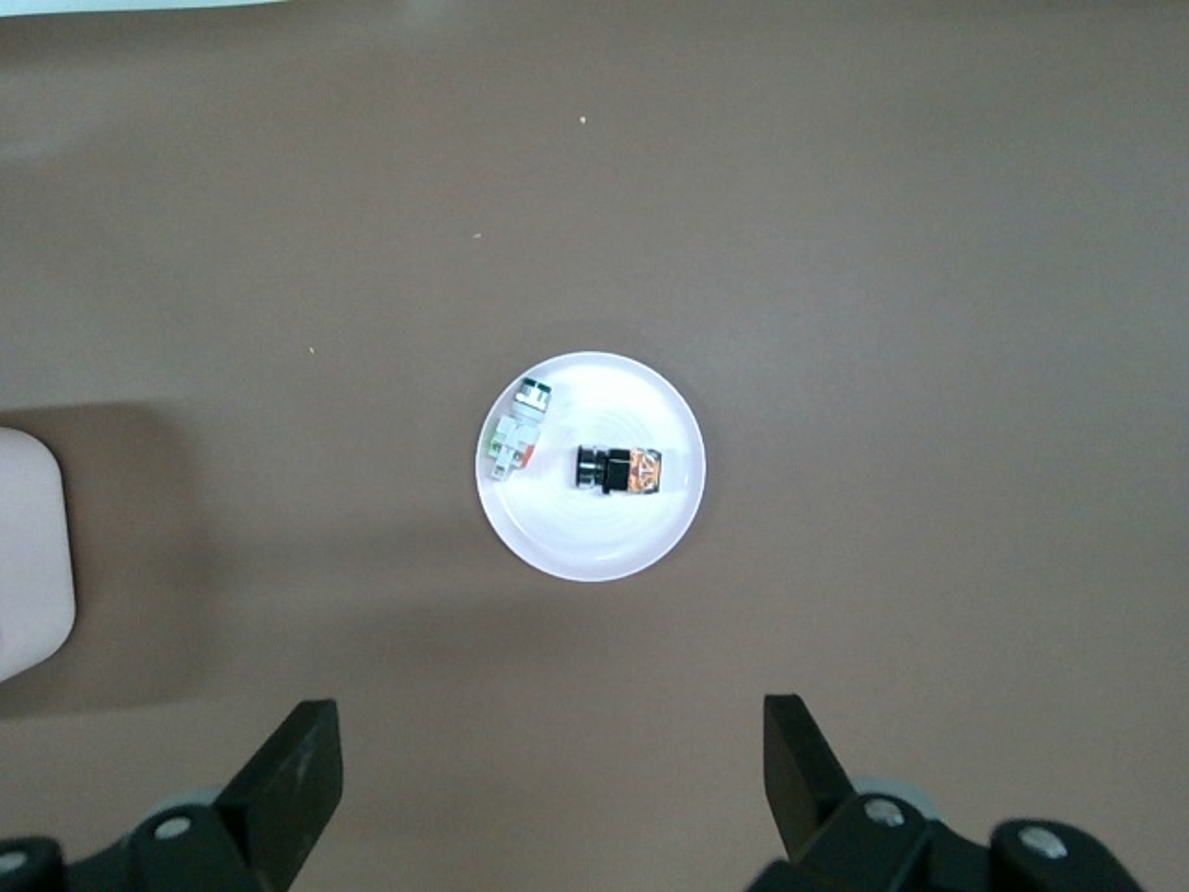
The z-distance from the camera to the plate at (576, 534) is 59.5 cm.
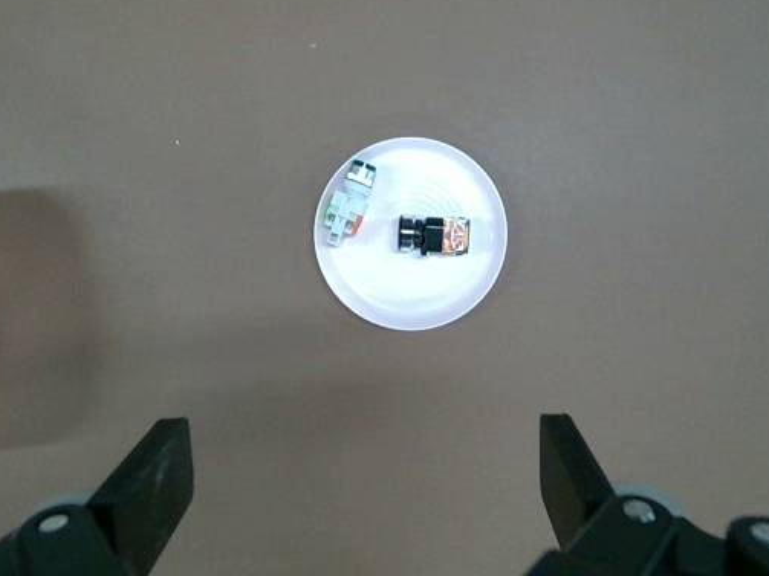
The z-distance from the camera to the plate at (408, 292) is 58.0 cm.
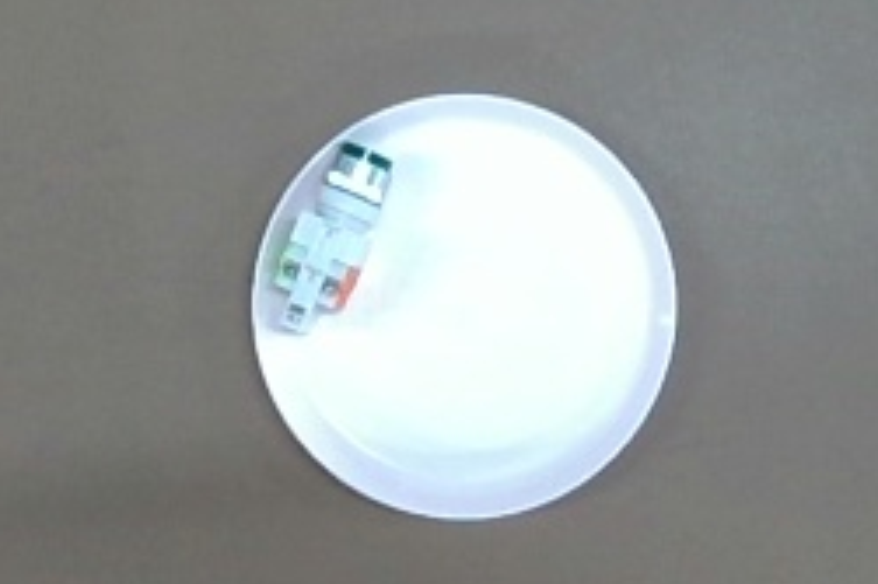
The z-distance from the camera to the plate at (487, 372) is 60.7 cm.
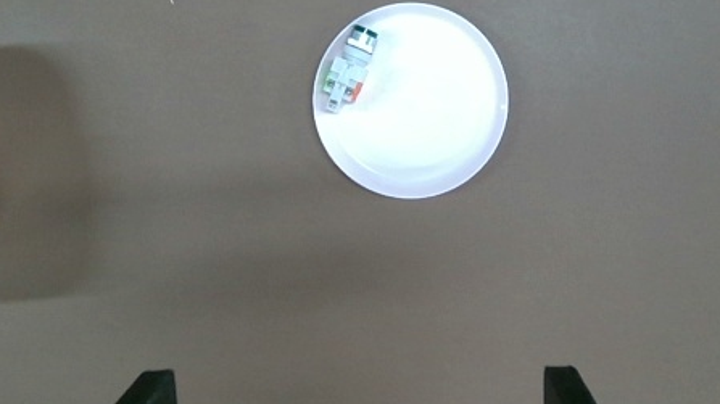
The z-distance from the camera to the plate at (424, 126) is 60.6 cm.
